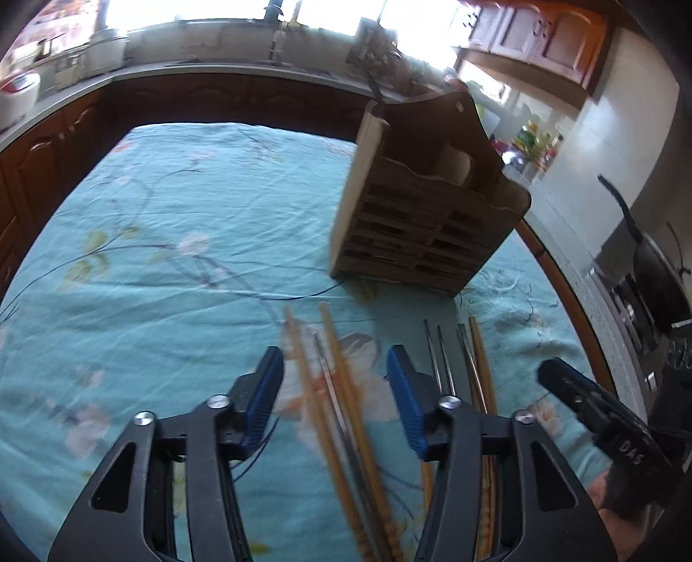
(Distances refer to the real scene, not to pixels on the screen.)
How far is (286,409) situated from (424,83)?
1716 millimetres

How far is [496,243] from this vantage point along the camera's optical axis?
0.678ft

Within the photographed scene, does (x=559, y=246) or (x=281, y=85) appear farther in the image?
(x=281, y=85)

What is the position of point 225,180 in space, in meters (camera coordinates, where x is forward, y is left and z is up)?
(0.286, 0.130, 0.124)

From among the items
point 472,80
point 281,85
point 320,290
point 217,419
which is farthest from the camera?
point 472,80

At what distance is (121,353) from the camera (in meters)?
0.135

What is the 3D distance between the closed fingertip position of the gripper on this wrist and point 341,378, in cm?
5.5

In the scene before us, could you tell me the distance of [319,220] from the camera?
283mm

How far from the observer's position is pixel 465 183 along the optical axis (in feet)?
0.536

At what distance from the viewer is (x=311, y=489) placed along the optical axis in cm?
12.3

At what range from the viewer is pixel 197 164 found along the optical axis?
297 millimetres

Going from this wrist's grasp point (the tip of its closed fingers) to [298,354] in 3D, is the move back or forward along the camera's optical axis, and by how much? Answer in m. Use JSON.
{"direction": "forward", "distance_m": 0.049}

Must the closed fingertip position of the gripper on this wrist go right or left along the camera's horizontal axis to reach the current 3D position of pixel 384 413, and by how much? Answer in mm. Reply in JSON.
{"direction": "right", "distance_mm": 36}

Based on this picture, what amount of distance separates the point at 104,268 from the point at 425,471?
0.297 m

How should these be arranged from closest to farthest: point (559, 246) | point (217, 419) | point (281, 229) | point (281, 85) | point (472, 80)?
point (217, 419), point (281, 229), point (559, 246), point (281, 85), point (472, 80)

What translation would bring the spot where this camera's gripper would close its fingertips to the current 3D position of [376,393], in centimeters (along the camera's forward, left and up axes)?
(4.5, -3.0, -4.3)

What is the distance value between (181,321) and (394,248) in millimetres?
174

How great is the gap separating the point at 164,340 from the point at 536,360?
369mm

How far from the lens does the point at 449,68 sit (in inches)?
47.72

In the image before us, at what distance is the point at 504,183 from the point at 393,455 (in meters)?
0.238

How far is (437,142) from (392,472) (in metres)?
0.254

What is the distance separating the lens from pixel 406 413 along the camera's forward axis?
0.278ft

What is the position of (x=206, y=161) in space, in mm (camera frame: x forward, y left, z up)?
(305, 171, 165)

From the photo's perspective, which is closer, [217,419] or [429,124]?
[217,419]

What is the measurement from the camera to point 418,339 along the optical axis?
216 millimetres

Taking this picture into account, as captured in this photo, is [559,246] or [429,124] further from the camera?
[559,246]

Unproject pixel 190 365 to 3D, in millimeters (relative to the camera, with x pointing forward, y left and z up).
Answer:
(150, 92, -53)
